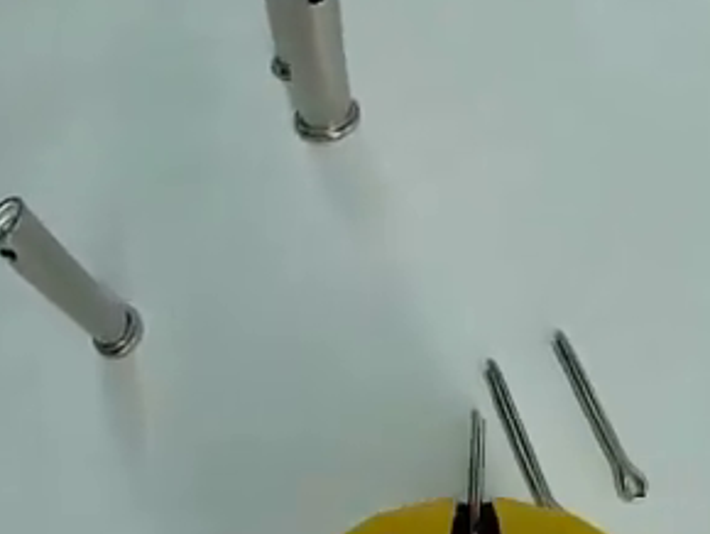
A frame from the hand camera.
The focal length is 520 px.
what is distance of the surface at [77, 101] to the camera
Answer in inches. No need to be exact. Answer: 9
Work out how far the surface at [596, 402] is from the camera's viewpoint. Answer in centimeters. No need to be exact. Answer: 13
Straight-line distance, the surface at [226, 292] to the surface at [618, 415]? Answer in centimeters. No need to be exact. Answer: 12
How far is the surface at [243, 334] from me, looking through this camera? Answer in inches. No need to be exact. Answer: 6
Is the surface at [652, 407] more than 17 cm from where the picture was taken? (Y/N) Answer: N
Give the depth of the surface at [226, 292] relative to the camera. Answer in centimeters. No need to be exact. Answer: 16
